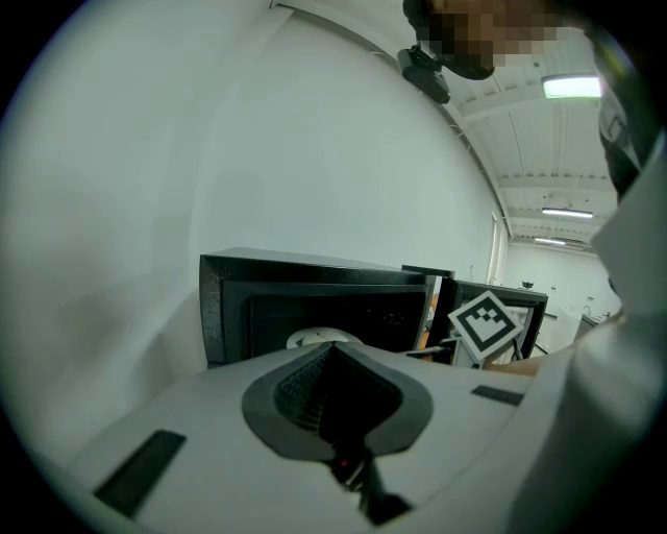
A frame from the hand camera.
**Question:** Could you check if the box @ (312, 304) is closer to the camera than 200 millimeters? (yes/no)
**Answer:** no

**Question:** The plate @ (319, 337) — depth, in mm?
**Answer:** 293 millimeters

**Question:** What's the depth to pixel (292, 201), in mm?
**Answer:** 604 millimeters

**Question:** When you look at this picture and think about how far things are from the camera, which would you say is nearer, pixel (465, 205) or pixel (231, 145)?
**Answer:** pixel (231, 145)

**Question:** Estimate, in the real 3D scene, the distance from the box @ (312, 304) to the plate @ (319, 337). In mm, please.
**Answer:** 223 millimeters

